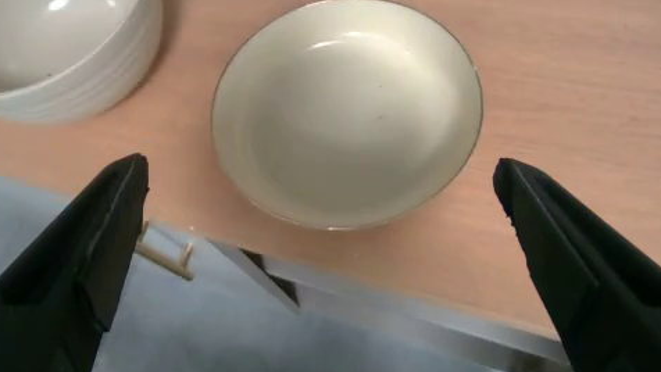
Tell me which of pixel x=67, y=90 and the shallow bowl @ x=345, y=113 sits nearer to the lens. Pixel x=67, y=90.
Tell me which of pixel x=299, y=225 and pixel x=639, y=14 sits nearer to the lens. Pixel x=299, y=225.
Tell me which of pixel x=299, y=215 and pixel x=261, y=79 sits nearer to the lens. Pixel x=299, y=215.
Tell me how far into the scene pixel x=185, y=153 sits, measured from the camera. 27.5 cm.
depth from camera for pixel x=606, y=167 25.3 cm.
